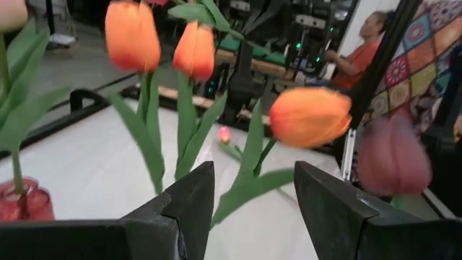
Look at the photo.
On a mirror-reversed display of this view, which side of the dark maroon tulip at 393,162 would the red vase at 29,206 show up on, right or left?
right
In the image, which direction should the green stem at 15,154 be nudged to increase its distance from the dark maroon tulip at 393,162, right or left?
left
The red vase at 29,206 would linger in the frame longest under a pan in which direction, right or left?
left
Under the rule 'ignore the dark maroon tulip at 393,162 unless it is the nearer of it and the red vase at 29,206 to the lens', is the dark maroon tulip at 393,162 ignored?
no
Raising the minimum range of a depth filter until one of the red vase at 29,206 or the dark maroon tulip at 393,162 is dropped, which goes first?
the dark maroon tulip
